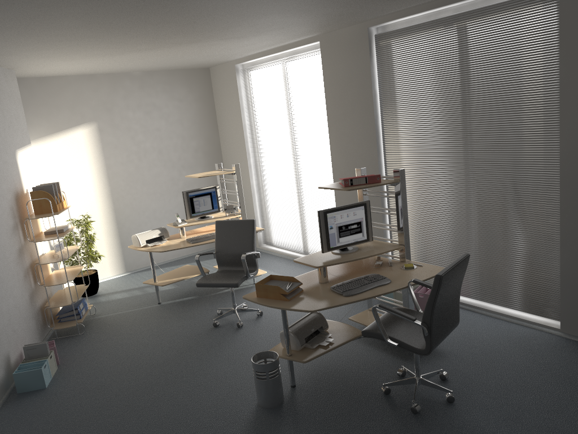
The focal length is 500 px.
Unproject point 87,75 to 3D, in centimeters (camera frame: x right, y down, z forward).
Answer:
(-286, -201, 711)

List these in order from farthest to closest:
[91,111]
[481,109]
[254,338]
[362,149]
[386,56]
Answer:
1. [91,111]
2. [362,149]
3. [386,56]
4. [254,338]
5. [481,109]

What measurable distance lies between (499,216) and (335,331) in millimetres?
1887

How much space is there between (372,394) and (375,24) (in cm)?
368

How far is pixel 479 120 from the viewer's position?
15.1 feet

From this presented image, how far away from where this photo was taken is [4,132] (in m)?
5.29

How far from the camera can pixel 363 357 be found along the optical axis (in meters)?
4.36

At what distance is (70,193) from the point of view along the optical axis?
714cm

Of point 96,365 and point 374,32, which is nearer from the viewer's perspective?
point 96,365

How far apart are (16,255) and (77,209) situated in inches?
85.2

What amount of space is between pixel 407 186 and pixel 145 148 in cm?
422

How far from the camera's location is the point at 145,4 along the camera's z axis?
3436 mm

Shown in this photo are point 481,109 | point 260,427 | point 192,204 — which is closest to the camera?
point 260,427

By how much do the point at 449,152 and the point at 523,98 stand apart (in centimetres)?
89

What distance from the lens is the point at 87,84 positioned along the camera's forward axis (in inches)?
280

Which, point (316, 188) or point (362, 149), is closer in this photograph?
point (362, 149)

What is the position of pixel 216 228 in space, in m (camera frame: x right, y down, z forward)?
(-0.82, 0.13, 5.66)

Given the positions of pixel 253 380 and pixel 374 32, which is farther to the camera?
pixel 374 32

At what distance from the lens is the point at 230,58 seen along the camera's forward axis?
723 centimetres

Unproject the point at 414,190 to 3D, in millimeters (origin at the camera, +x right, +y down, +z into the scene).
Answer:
(1355, -289, 5399)

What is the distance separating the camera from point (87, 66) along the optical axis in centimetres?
626

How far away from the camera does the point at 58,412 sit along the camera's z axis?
4076 mm

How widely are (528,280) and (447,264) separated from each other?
87cm
